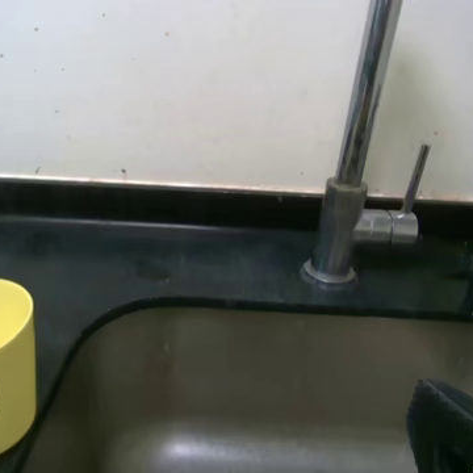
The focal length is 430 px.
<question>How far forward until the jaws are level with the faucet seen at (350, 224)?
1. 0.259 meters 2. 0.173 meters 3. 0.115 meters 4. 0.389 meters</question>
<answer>1.</answer>
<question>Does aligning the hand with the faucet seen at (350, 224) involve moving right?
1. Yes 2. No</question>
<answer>1.</answer>
